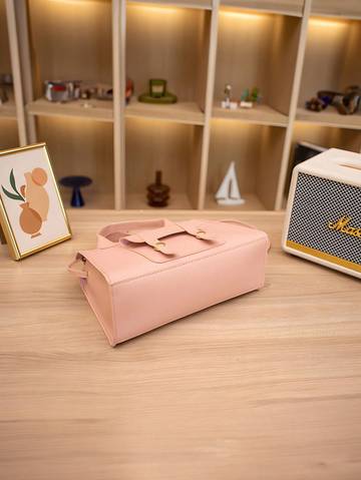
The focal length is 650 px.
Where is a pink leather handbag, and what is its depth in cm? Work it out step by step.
Location: (167, 272)
Opposite edges: (83, 290), (268, 248)
Size in the image = sqrt((268 - 83)^2 + (290 - 248)^2) = 190 px
Actual size ≈ 31.4 cm
Distance from the camera = focal length * actual size / size in the image = 650 * 31.4 / 190 = 107.4 cm
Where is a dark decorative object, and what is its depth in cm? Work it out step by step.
Location: (157, 93)
Opposite edges: (139, 95), (175, 95)
Size in the image = 175 - 139 = 36 px
Actual size ≈ 12.1 cm
Distance from the camera = focal length * actual size / size in the image = 650 * 12.1 / 36 = 218.5 cm
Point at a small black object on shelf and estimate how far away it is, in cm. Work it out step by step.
Location: (157, 191)
Opposite edges: (157, 205), (158, 170)
Size in the image = sqrt((158 - 157)^2 + (205 - 170)^2) = 35 px
Actual size ≈ 12.1 cm
Distance from the camera = focal length * actual size / size in the image = 650 * 12.1 / 35 = 224.7 cm
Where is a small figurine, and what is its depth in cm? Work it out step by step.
Location: (230, 189)
Opposite edges: (229, 204), (232, 161)
Size in the image = sqrt((232 - 229)^2 + (204 - 161)^2) = 43 px
Actual size ≈ 15.4 cm
Distance from the camera = focal length * actual size / size in the image = 650 * 15.4 / 43 = 232.8 cm
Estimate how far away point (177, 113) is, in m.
2.082
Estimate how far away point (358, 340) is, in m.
1.072
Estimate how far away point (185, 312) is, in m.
1.079
